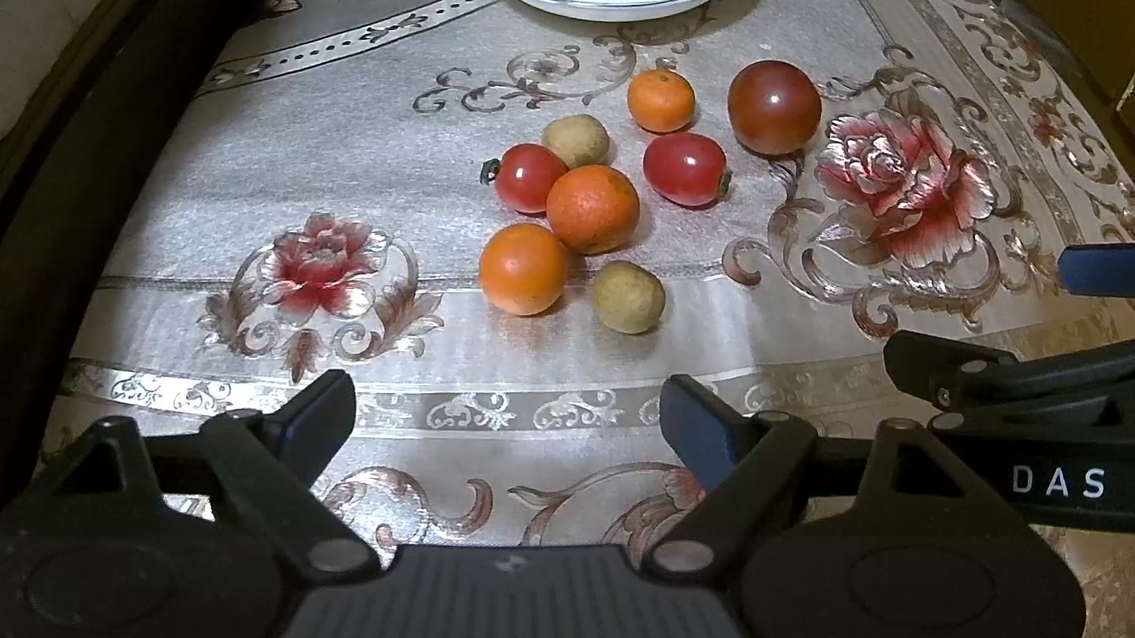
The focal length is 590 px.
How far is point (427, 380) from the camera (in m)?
0.202
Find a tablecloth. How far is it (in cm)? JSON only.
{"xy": [363, 187], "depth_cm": 26.1}
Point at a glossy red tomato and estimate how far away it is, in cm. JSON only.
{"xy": [530, 177], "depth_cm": 22.5}
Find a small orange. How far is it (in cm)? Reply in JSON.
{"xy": [660, 101], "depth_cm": 24.9}
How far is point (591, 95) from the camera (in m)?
0.283
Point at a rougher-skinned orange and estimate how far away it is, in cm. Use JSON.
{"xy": [592, 209], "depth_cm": 20.7}
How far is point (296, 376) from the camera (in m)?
0.207
